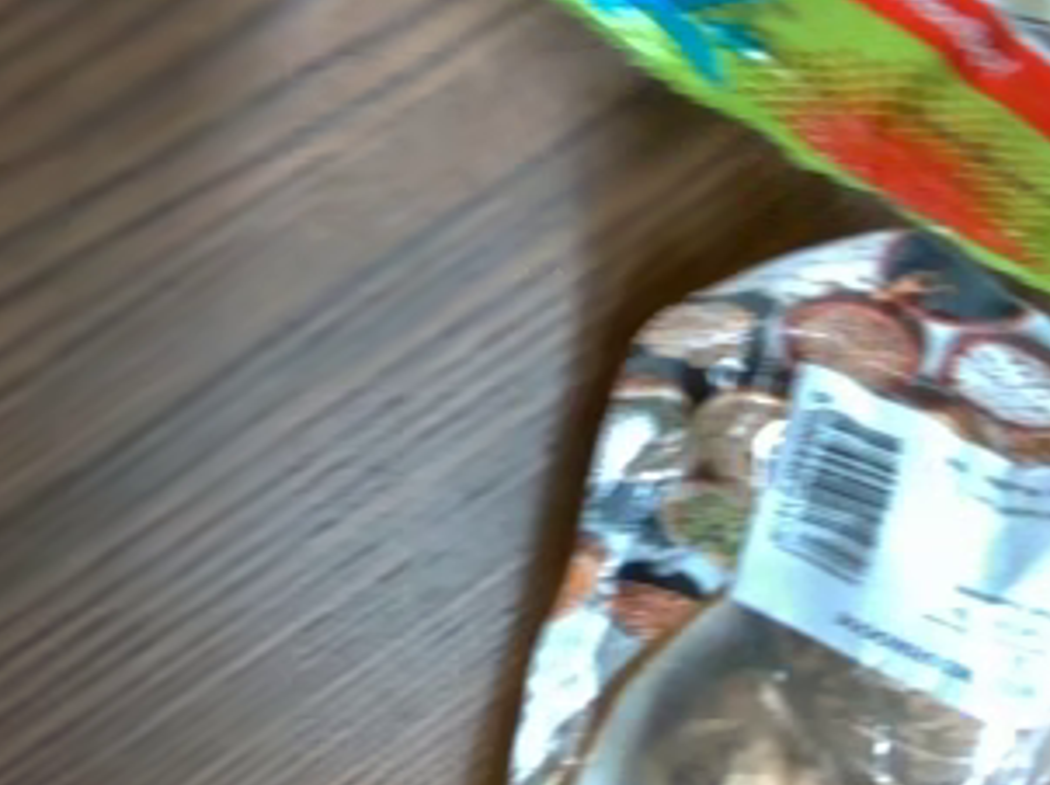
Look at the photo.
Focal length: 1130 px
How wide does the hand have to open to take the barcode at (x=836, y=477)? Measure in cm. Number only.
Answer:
1.5
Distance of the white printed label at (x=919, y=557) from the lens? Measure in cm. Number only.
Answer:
15.9
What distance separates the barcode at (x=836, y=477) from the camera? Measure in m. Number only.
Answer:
0.161
